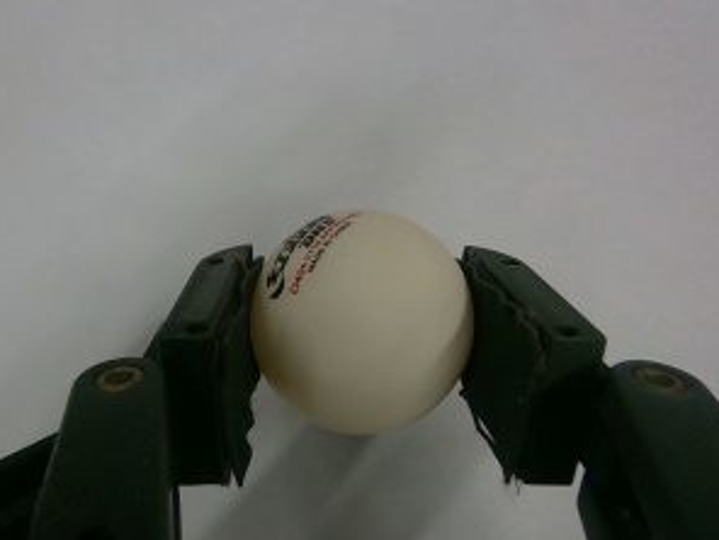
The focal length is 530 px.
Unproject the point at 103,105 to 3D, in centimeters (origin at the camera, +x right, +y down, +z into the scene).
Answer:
(-7.9, -5.1, 15.5)

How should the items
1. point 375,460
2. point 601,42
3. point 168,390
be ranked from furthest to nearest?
point 601,42
point 375,460
point 168,390

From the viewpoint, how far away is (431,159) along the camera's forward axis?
0.15 m

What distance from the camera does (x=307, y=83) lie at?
16.1cm

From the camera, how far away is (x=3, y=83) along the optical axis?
15.6 cm

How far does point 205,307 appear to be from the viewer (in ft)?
0.24

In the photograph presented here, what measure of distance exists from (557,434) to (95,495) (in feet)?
0.18

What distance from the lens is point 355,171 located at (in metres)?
0.15

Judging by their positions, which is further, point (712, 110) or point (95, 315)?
point (712, 110)

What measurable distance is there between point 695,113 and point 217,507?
0.17 m

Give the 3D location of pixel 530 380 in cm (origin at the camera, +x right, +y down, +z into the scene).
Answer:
(2.2, 1.4, 6.9)

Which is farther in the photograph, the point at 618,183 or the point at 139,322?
the point at 618,183

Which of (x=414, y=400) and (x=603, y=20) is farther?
(x=603, y=20)

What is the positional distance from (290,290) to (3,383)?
0.324 feet

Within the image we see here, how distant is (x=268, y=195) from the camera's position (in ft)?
0.49

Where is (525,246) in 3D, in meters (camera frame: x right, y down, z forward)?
(0.045, -0.006, 0.148)

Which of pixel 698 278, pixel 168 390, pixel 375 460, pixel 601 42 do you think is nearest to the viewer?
pixel 168 390

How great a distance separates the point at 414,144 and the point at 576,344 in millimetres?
102

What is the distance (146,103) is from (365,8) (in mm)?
77

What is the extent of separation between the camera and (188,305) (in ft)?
0.25

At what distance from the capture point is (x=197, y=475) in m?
0.07

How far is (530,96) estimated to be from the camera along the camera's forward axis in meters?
0.16

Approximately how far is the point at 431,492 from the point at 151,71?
145mm
